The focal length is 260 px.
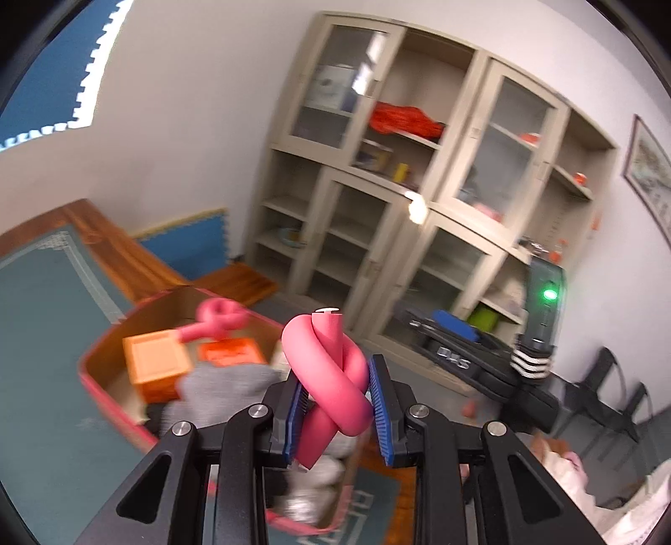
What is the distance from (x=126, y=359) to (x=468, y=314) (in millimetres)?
1387

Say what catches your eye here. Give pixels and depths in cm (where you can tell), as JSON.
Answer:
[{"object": "teal mat", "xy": [42, 336]}, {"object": "dark red container", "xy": [94, 377]}, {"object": "pink knotted foam tube", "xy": [331, 369], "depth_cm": 9.0}]

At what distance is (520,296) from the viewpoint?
1.442 metres

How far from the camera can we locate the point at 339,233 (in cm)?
135.2

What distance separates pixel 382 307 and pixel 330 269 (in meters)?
0.379

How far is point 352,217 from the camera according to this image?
157.6 cm

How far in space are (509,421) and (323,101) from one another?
1.435m

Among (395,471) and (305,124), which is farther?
(305,124)

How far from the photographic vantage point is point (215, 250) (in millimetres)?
1179

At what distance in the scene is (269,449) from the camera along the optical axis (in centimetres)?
6.5

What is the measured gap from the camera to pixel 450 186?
999mm

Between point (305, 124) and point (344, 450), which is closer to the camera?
point (344, 450)

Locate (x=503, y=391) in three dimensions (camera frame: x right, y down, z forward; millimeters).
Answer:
(105, 62, 133)

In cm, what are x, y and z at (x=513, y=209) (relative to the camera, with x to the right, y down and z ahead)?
(81.9, -40.3, 96.6)

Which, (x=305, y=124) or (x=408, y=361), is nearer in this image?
(x=305, y=124)

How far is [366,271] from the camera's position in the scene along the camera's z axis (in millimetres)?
1316

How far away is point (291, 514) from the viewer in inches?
5.06

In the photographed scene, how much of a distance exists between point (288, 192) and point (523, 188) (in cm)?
139.6
